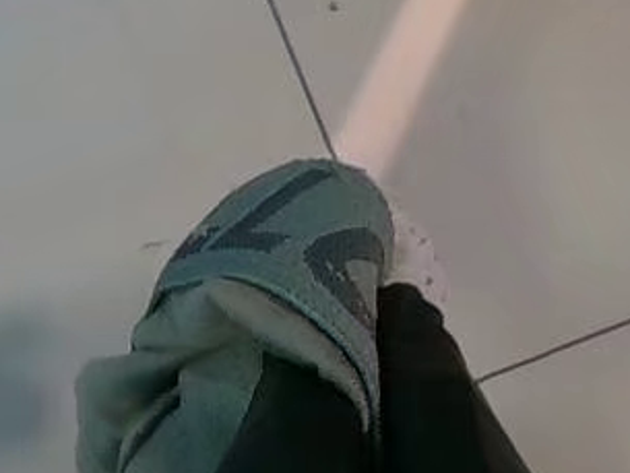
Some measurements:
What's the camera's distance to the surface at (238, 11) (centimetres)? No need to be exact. It's roughly 77 cm from the lens.
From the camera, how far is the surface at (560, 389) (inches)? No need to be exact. 27 in from the camera.
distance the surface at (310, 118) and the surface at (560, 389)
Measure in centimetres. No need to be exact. Roughly 31 cm in a straight line.
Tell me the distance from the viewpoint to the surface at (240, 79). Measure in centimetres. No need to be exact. The surface at (240, 79) sits about 76 cm away.
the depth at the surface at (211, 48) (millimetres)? I'd say 766 mm.
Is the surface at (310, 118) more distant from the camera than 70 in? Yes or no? no
